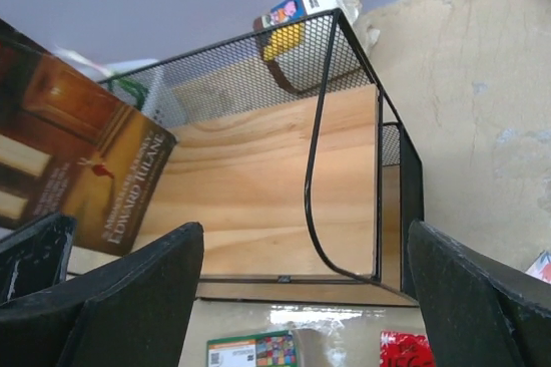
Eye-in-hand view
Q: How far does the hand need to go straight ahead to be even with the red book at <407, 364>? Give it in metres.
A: The red book at <407, 364> is 0.021 m ahead.
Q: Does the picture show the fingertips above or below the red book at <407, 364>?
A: The fingertips appear above the red book at <407, 364> in the picture.
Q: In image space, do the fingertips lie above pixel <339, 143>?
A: No.
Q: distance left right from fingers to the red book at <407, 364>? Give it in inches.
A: Roughly 3.7 in right.
